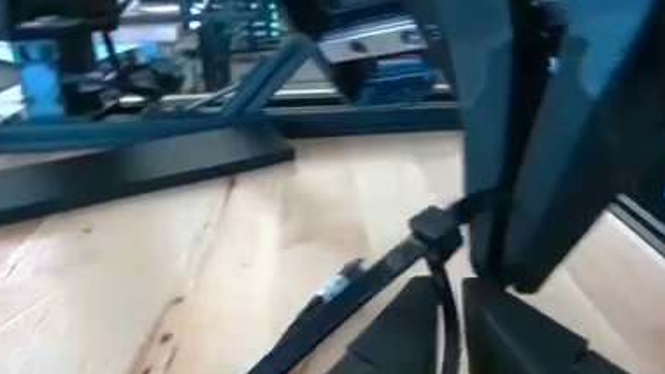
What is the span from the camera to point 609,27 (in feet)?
0.35

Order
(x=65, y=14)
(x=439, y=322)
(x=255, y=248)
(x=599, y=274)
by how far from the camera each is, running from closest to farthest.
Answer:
(x=439, y=322) → (x=599, y=274) → (x=255, y=248) → (x=65, y=14)

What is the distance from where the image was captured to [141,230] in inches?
12.68

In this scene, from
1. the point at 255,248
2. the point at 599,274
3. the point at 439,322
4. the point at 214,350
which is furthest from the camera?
the point at 255,248

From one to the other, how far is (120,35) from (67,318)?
0.30m

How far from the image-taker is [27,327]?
241 mm

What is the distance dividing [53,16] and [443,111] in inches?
11.66

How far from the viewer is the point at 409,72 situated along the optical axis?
0.651 feet

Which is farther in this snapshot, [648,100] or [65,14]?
[65,14]

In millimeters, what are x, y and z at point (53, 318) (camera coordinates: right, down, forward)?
(-114, 54, 247)

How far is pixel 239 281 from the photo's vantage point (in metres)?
0.26

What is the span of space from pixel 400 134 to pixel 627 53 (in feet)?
1.20

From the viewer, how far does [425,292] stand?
9.3cm

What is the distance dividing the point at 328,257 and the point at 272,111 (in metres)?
0.21

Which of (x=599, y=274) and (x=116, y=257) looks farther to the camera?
(x=116, y=257)

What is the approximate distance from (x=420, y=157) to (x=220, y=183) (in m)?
0.14

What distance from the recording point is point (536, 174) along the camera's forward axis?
103 mm

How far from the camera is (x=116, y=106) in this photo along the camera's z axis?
0.49 m

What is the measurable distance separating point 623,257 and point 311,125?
0.895 ft

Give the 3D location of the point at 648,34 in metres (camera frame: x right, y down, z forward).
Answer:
(0.062, -0.030, 0.106)

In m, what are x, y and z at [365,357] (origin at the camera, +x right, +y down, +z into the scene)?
(0.004, 0.021, 0.071)

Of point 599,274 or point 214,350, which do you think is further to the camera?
point 599,274

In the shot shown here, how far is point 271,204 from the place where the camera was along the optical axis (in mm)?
347
